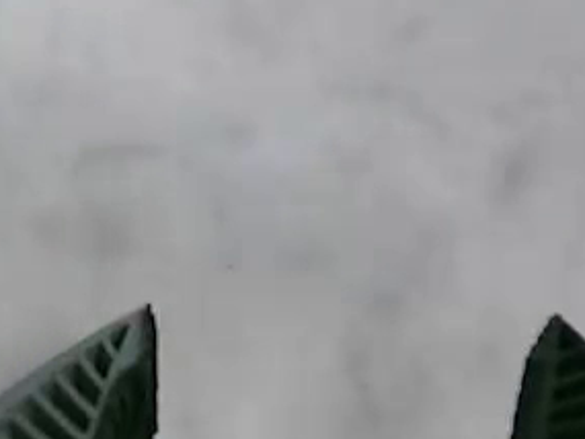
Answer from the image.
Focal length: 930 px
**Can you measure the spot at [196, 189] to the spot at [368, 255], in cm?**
2.5 centimeters

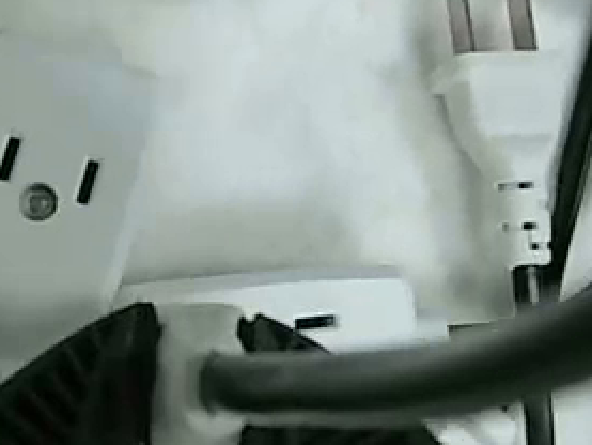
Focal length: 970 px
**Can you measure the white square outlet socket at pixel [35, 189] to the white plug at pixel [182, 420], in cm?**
4.6 centimeters

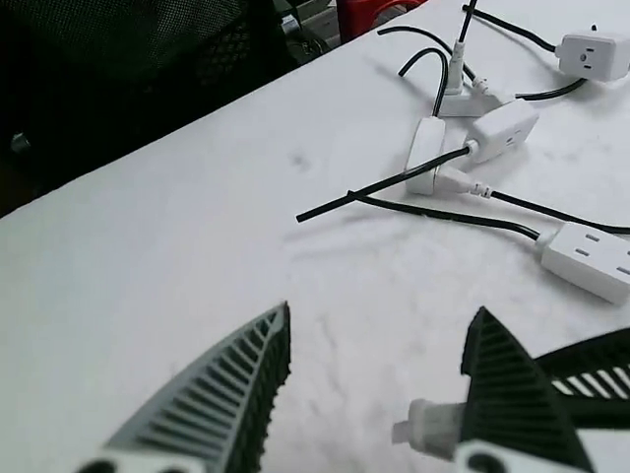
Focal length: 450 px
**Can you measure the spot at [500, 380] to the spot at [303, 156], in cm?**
23.9 centimeters

